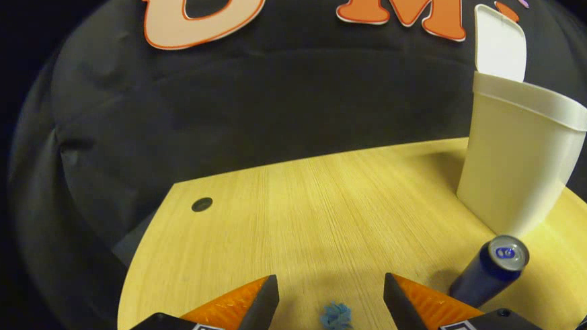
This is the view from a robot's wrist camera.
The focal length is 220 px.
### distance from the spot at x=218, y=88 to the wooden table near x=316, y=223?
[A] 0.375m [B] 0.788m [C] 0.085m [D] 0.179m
A

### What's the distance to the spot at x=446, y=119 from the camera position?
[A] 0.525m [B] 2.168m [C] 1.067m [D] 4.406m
A

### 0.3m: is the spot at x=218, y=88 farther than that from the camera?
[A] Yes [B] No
A

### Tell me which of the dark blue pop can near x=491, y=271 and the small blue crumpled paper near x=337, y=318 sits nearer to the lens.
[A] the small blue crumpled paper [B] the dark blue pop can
B

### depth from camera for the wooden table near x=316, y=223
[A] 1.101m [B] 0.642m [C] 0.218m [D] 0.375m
D

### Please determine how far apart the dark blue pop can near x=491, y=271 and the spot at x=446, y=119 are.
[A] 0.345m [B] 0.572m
B

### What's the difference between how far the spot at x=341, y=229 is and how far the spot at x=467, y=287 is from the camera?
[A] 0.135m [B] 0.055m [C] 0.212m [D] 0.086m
C

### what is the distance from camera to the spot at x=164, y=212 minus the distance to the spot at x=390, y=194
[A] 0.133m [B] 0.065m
B

